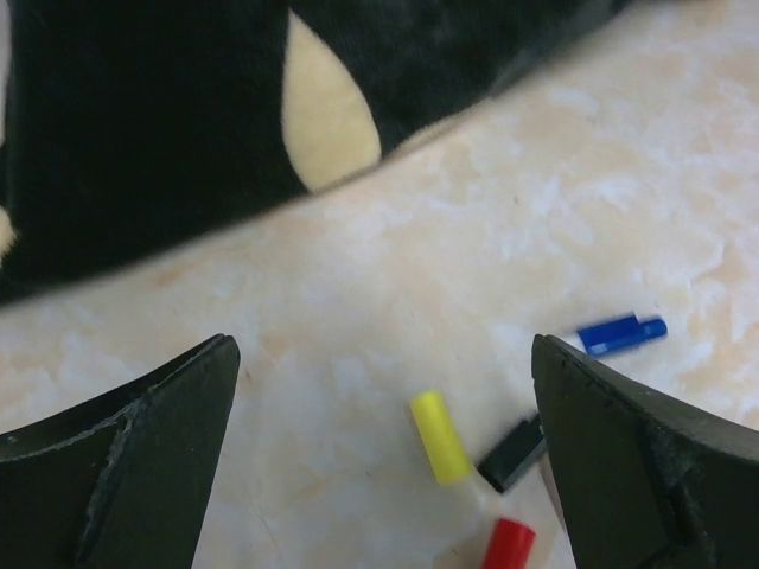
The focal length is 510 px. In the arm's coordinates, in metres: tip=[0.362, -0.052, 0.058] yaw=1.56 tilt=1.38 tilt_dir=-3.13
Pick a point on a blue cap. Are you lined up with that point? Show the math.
Blue cap: at (618, 334)
Where the gripper would land if lowered vertically: (393, 398)
Gap right in the picture: about 0.083 m
Gap up in the picture: about 0.019 m
Picture right, in the arm's axes = (cos(yaw), sin(yaw)) = (cos(1.56), sin(1.56)) = (0.011, 1.000)
Picture up, in the arm's axes = (-sin(yaw), cos(yaw)) = (-1.000, 0.011)
Move = gap right * picture right + gap up * picture up = 0.083 * (0.011, 1.000) + 0.019 * (-1.000, 0.011) = (-0.018, 0.083) m
Target = tip + move = (0.362, -0.052) + (-0.018, 0.083) = (0.344, 0.031) m
Length of the move = sqrt((-0.018)^2 + 0.083^2) = 0.085 m
Lined up (within 0.02 m)? 0.085 >= 0.02, so no
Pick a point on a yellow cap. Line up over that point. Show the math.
Yellow cap: at (440, 436)
Where the gripper would land if lowered vertically: (393, 398)
Gap right in the picture: about 0.017 m
Gap up in the picture: about -0.016 m
Picture right, in the arm's axes = (cos(yaw), sin(yaw)) = (cos(1.56), sin(1.56)) = (0.011, 1.000)
Picture up, in the arm's axes = (-sin(yaw), cos(yaw)) = (-1.000, 0.011)
Move = gap right * picture right + gap up * picture up = 0.017 * (0.011, 1.000) + (-0.016) * (-1.000, 0.011) = (0.016, 0.017) m
Target = tip + move = (0.362, -0.052) + (0.016, 0.017) = (0.378, -0.035) m
Length of the move = sqrt(0.016^2 + 0.017^2) = 0.023 m
Lined up to begin with (within 0.02 m)? 0.023 >= 0.02, so no
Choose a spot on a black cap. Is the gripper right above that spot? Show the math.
Black cap: at (514, 453)
Where the gripper would land if lowered vertically: (393, 398)
Gap right in the picture: about 0.041 m
Gap up in the picture: about -0.022 m
Picture right, in the arm's axes = (cos(yaw), sin(yaw)) = (cos(1.56), sin(1.56)) = (0.011, 1.000)
Picture up, in the arm's axes = (-sin(yaw), cos(yaw)) = (-1.000, 0.011)
Move = gap right * picture right + gap up * picture up = 0.041 * (0.011, 1.000) + (-0.022) * (-1.000, 0.011) = (0.022, 0.041) m
Target = tip + move = (0.362, -0.052) + (0.022, 0.041) = (0.384, -0.011) m
Length of the move = sqrt(0.022^2 + 0.041^2) = 0.047 m
Lined up (within 0.02 m)? 0.047 >= 0.02, so no
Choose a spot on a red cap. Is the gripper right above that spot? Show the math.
Red cap: at (508, 545)
Where the gripper would land if lowered vertically: (393, 398)
Gap right in the picture: about 0.037 m
Gap up in the picture: about -0.049 m
Picture right, in the arm's axes = (cos(yaw), sin(yaw)) = (cos(1.56), sin(1.56)) = (0.011, 1.000)
Picture up, in the arm's axes = (-sin(yaw), cos(yaw)) = (-1.000, 0.011)
Move = gap right * picture right + gap up * picture up = 0.037 * (0.011, 1.000) + (-0.049) * (-1.000, 0.011) = (0.049, 0.036) m
Target = tip + move = (0.362, -0.052) + (0.049, 0.036) = (0.411, -0.016) m
Length of the move = sqrt(0.049^2 + 0.036^2) = 0.061 m
Lined up (within 0.02 m)? 0.061 >= 0.02, so no
